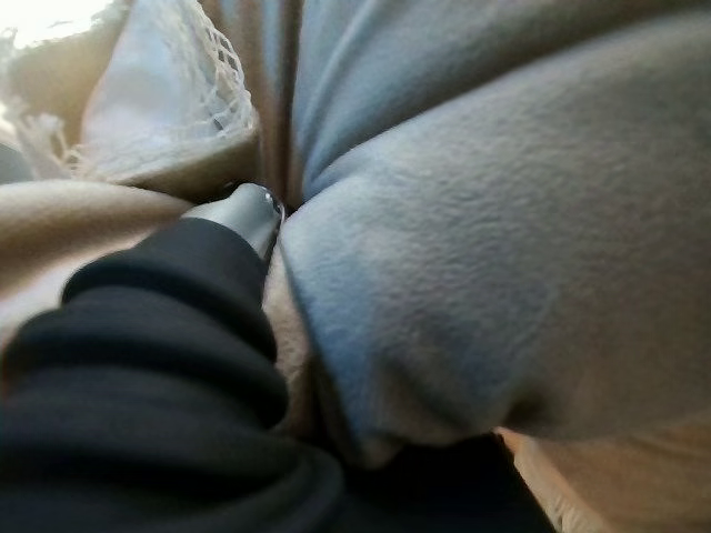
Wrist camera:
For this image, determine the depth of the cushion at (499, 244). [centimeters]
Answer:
Looks like 5.8 cm.
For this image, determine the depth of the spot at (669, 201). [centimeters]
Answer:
Looks like 5.5 cm.
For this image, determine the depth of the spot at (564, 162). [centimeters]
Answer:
Looks like 5.7 cm.
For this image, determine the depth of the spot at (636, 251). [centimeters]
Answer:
Looks like 5.6 cm.
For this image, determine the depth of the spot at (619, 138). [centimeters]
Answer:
Looks like 5.5 cm.
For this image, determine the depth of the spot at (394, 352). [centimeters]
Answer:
Looks like 6.1 cm.
